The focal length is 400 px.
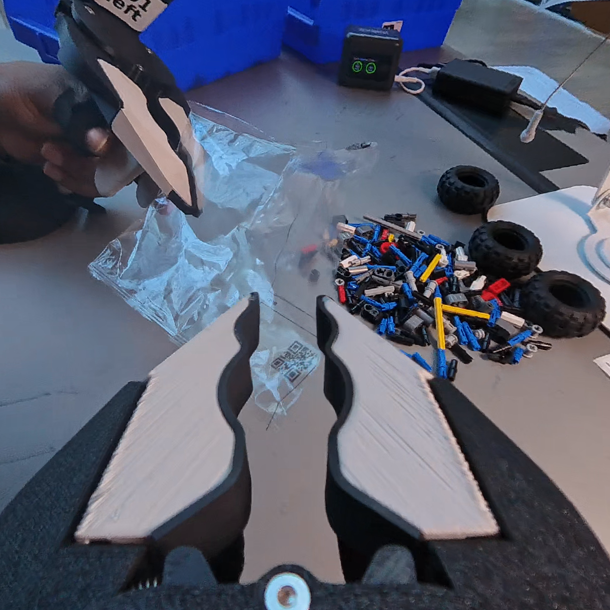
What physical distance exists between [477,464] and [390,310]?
0.229 m

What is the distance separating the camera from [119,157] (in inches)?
9.87

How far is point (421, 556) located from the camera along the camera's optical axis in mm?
60

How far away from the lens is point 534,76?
140.0 centimetres

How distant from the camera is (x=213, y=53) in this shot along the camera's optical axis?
20.66 inches

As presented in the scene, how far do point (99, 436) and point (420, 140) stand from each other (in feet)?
1.656

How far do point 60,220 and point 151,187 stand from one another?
0.110 metres

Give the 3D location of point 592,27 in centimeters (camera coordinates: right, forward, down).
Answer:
(20.6, 31.5, -19.7)

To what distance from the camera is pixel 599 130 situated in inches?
47.88

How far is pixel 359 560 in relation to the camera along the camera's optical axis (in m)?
0.186

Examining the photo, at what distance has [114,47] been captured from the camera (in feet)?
0.848

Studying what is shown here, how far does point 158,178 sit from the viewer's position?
23.1 cm

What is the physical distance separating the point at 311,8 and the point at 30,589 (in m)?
0.896

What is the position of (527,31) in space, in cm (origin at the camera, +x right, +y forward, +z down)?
(178.6, 351.3, -217.8)

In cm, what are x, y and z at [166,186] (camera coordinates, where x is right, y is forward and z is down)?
(-7.9, 23.1, -6.5)

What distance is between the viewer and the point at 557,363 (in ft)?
0.938
